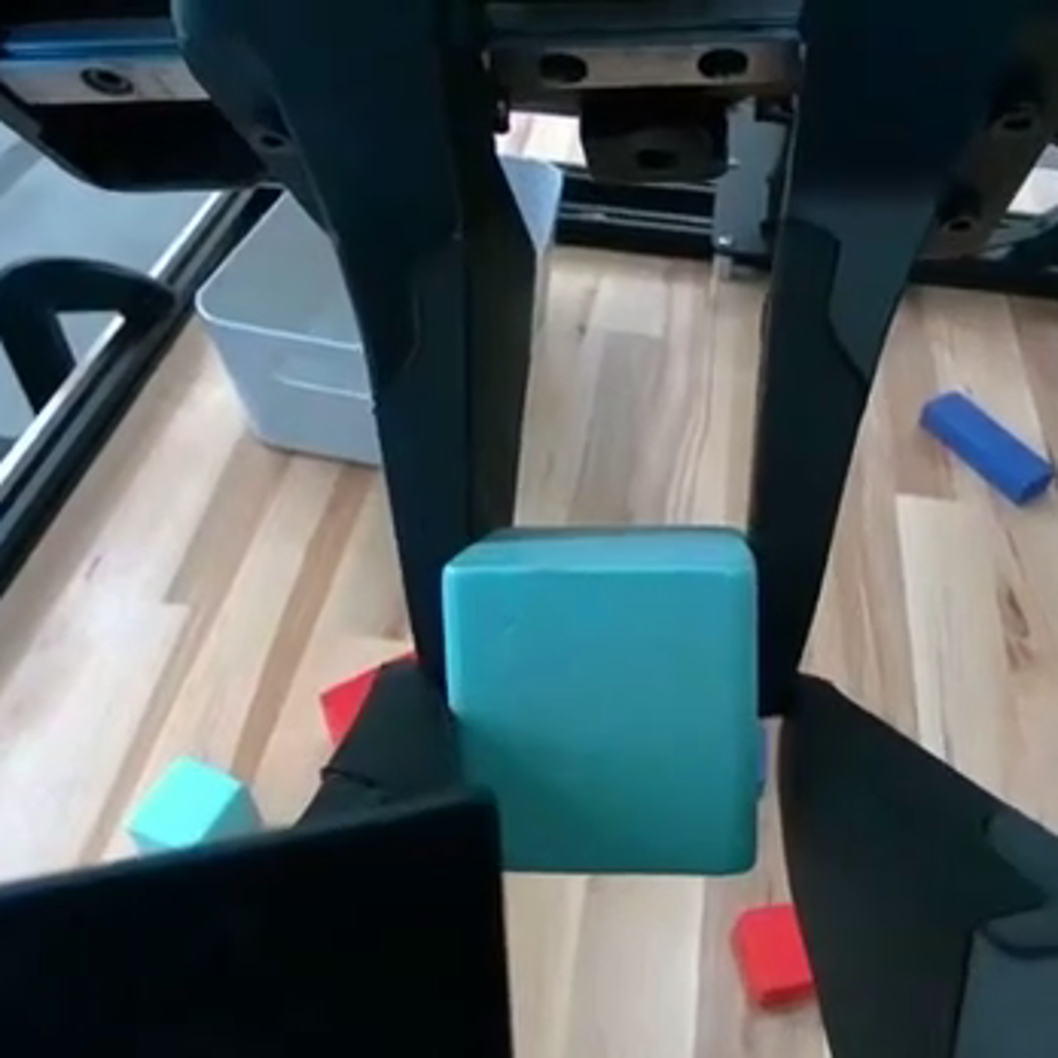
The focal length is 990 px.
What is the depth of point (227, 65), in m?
0.107
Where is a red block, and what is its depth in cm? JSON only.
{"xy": [769, 955], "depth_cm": 33.7}
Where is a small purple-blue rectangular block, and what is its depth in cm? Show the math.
Position in the image: (1007, 461)
Opposite edges: (931, 403), (1041, 490)
Size in pixels = √((1041 − 931)² + (490 − 403)²) = 140 px
Real size ≈ 7.6 cm
Depth = focal length × real size / size in pixels = 990 × 7.6 / 140 = 53.7 cm
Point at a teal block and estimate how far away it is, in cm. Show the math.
Position in the image: (602, 614)
Opposite edges: (598, 532), (606, 871)
Size in pixels = √((606 − 598)² + (871 − 532)²) = 339 px
Real size ≈ 3.4 cm
Depth = focal length × real size / size in pixels = 990 × 3.4 / 339 = 9.9 cm
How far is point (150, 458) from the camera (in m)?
0.497
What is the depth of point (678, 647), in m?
0.093
